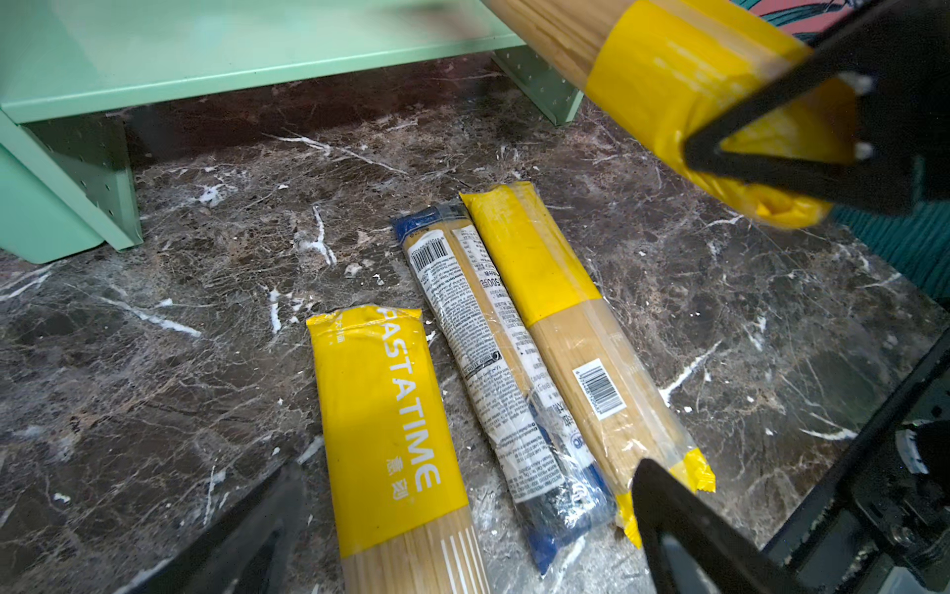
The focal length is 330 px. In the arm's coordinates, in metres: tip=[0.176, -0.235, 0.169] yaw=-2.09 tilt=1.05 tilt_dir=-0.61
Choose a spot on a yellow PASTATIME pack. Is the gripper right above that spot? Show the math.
Yellow PASTATIME pack: at (397, 485)
Going straight down, the gripper lands at: (426, 502)
Error right in the picture ≈ -0.018 m
Error up in the picture ≈ 0.009 m
Picture right, in the arm's axes = (cos(yaw), sin(yaw)) = (cos(-2.09), sin(-2.09)) = (-0.496, -0.868)
Picture up, in the arm's axes = (-sin(yaw), cos(yaw)) = (0.868, -0.496)
Move = error right × picture right + error up × picture up = -0.018 × (-0.496, -0.868) + 0.009 × (0.868, -0.496) = (0.017, 0.011) m
Target = tip + move = (0.176, -0.235) + (0.017, 0.011) = (0.193, -0.224) m
Length of the move = √(0.017² + 0.011²) = 0.02025 m
Lined up (within 0.02 m)? 0.02025 ≥ 0.02, so no
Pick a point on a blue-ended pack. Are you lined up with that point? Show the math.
Blue-ended pack: at (562, 498)
Going straight down, the gripper lands at: (426, 502)
Error right in the picture ≈ 0.085 m
Error up in the picture ≈ 0.002 m
Picture right, in the arm's axes = (cos(yaw), sin(yaw)) = (cos(-2.09), sin(-2.09)) = (-0.496, -0.868)
Picture up, in the arm's axes = (-sin(yaw), cos(yaw)) = (0.868, -0.496)
Move = error right × picture right + error up × picture up = 0.085 × (-0.496, -0.868) + 0.002 × (0.868, -0.496) = (-0.040, -0.075) m
Target = tip + move = (0.176, -0.235) + (-0.040, -0.075) = (0.136, -0.310) m
Length of the move = √((-0.040)² + (-0.075)²) = 0.085 m
Lined up (within 0.02 m)? 0.085 ≥ 0.02, so no
